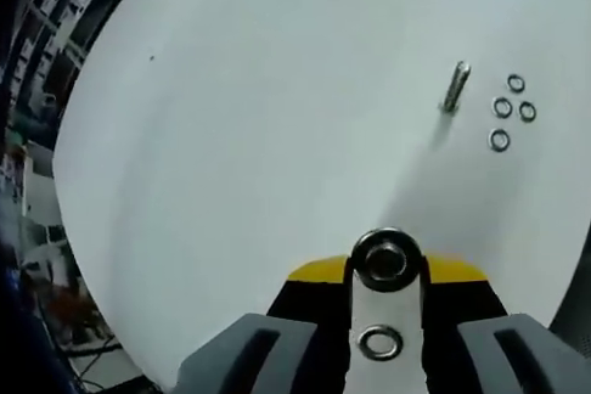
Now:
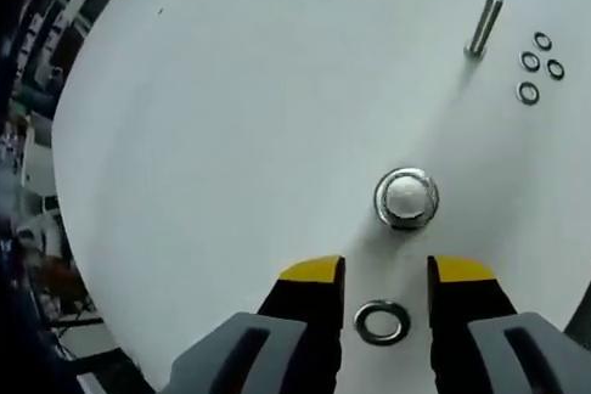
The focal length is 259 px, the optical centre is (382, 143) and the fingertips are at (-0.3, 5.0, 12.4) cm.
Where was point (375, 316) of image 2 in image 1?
[375, 338]
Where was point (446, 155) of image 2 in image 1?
[425, 200]
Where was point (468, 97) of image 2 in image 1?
[442, 152]
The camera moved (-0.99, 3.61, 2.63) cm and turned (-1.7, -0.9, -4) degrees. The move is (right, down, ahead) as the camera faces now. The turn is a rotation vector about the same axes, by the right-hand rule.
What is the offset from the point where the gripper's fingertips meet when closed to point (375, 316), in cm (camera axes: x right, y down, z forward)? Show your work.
Same point in image 1: (375, 338)
Lens distortion: too large to triangulate
Depth by eye ≈ 14.2 cm
Right of the camera ≈ -0.5 cm
Down from the camera ≈ 11.3 cm
From the fingertips = (right, down, depth) − fingertips = (-0.5, 11.3, 14.2) − (-0.3, 5.0, 12.4) = (-0.2, 6.3, 1.8) cm
Between the fingers? no
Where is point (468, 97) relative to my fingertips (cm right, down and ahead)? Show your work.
Same point in image 1: (442, 152)
Lens distortion: small
Corrected for the turn = (442, 152) rotated by (1.7, 0.9, 4) degrees = (446, 149)
Shift in y = 149 − 97 = 52 px
Pixels from centre = 149 − 143 = 6 px
Depth = (focal length × move down − pixels from centre × move ahead) / shift = (259 × 3.61 − 6 × 2.63) / 52 = (934.99 − 15.78) / 52 = 919.21 / 52 = 17.7 cm
Right of the camera ≈ 6.2 cm
Down from the camera ≈ -3.3 cm
From the fingertips = (right, down, depth) − fingertips = (6.2, -3.3, 17.7) − (-0.3, 5.0, 12.4) = (6.5, -8.3, 5.3) cm
Between the fingers? no
